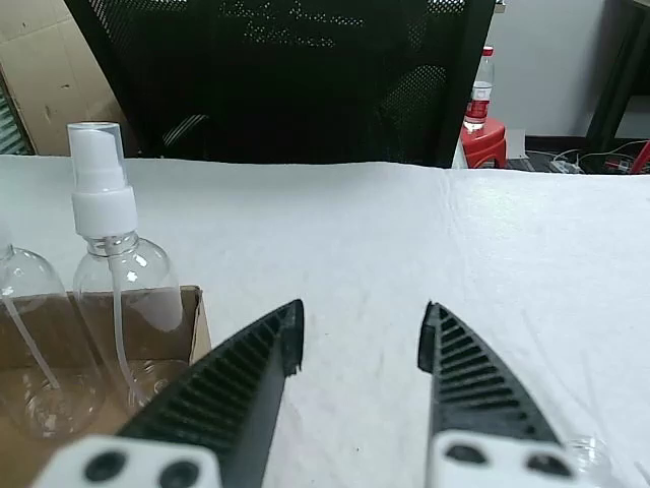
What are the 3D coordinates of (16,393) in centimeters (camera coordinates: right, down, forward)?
(-15.4, 7.2, 22.1)

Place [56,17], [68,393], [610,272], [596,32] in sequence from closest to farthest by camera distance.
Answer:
[68,393], [610,272], [56,17], [596,32]

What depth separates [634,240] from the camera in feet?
1.180

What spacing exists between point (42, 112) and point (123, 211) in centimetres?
108.7

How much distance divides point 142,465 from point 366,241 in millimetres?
294

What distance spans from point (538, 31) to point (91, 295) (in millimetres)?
1960

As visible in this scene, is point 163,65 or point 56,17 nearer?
point 163,65

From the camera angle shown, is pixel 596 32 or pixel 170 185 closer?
pixel 170 185

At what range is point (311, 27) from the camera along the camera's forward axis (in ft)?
1.565

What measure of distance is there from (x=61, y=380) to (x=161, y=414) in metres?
0.179

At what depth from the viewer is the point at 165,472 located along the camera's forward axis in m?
0.070

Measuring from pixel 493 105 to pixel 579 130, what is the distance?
1.323 ft

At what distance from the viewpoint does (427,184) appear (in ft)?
1.397

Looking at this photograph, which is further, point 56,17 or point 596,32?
point 596,32

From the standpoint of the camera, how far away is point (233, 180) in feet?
1.427

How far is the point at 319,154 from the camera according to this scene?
59.8cm

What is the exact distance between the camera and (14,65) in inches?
37.49

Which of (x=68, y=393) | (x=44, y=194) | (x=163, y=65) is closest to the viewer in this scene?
(x=68, y=393)

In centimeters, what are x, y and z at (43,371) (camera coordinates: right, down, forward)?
(-14.1, 6.1, 22.1)

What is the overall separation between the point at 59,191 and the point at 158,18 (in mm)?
220

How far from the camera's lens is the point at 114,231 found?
18.2 cm

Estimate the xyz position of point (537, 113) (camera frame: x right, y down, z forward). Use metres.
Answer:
(0.845, -0.547, 1.921)

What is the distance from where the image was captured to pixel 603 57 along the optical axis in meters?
1.789
